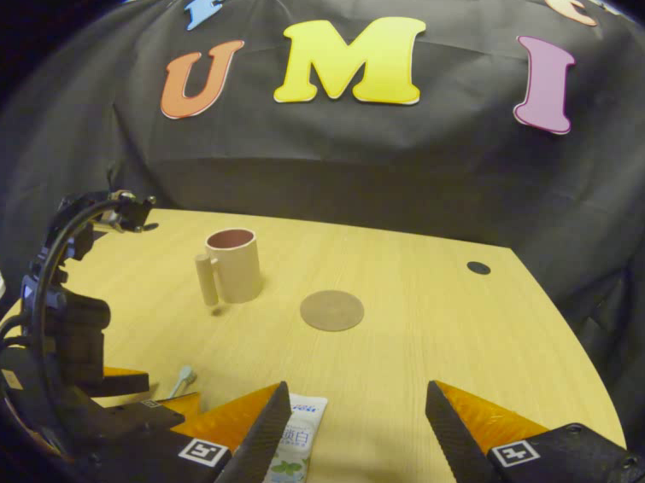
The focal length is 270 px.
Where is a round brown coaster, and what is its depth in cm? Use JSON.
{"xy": [332, 311], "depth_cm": 37.6}
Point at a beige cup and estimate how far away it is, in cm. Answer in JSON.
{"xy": [230, 259], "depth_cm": 33.0}
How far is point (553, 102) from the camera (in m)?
0.381
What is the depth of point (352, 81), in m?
0.472
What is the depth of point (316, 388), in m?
0.262
